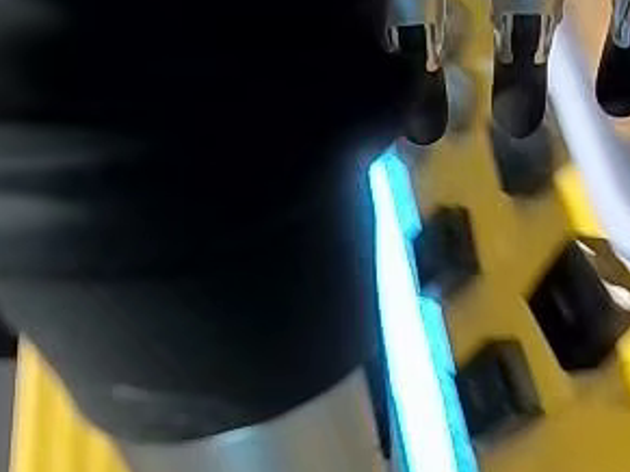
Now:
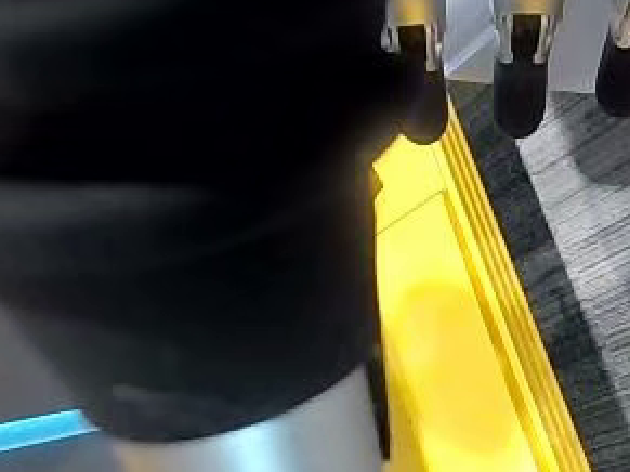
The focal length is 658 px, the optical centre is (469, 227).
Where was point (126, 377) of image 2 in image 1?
on the gripper
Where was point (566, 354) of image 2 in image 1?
out of view
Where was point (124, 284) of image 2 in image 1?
on the gripper
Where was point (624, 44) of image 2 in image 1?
on the gripper
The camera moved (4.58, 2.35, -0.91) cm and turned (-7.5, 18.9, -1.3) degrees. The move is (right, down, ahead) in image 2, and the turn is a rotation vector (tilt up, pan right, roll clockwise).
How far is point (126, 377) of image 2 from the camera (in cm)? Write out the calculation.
Same point in image 1: it moves with the camera, so can't triangulate
Depth: about 7.4 cm
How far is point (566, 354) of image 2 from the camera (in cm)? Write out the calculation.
Same point in image 1: out of view, so can't triangulate
Depth: about 74.3 cm
